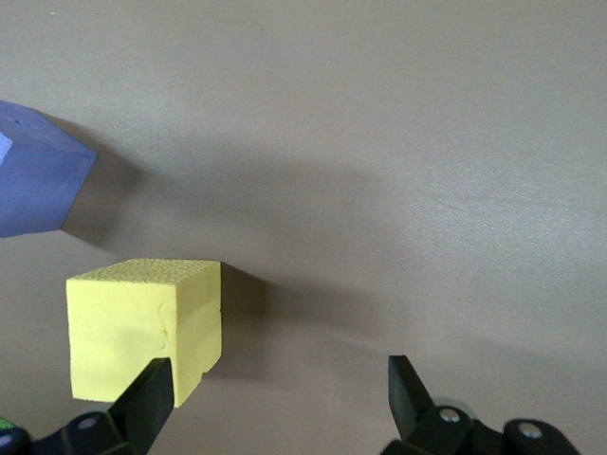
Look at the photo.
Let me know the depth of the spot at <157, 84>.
225 millimeters

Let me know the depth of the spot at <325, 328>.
224 millimeters

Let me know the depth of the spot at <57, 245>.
244 millimeters

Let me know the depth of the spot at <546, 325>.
206 millimeters

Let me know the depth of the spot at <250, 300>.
229 millimeters

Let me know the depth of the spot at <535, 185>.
200 millimeters

